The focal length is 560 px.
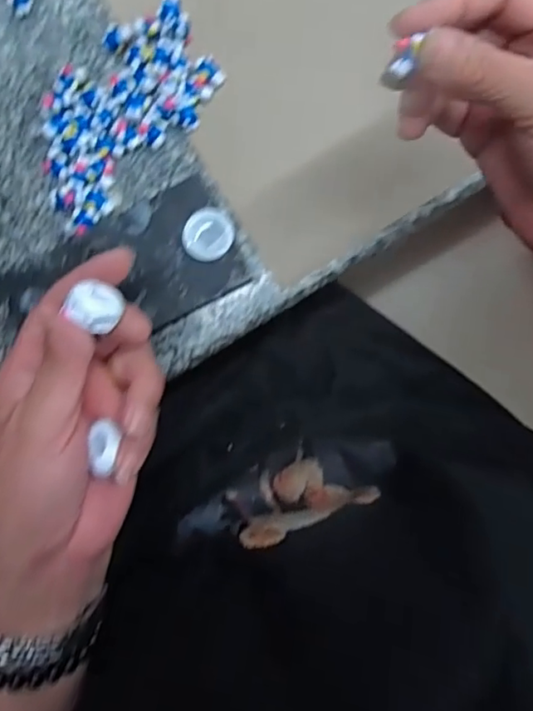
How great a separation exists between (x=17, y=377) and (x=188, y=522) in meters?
0.15

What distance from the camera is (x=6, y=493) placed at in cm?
24.4

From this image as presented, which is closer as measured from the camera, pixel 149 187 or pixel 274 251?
pixel 149 187

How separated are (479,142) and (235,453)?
25.1cm

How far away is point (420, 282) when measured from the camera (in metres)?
1.08

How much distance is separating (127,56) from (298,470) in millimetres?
280

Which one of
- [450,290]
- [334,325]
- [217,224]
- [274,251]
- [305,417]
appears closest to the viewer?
[217,224]

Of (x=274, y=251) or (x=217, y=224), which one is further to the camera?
(x=274, y=251)

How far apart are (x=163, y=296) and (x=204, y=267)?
0.100 feet

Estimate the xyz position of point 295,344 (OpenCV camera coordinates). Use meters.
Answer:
(0.024, -0.016, 0.499)

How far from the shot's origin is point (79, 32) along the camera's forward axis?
33.9 centimetres

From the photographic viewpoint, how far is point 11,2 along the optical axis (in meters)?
0.32

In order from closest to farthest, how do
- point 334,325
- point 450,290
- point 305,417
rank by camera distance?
point 305,417
point 334,325
point 450,290

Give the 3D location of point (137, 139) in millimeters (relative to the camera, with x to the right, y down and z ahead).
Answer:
(-84, -141, 336)

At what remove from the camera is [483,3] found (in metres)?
0.20

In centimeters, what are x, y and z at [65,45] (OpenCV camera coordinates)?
(-13.9, -21.4, 34.0)

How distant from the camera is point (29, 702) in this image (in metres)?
0.30

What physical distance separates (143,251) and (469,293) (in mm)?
839

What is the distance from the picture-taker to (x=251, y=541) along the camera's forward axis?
284 millimetres

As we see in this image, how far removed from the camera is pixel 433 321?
1.08 m

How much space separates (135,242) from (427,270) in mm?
840

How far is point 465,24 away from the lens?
0.20 meters

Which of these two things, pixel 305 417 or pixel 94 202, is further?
pixel 305 417
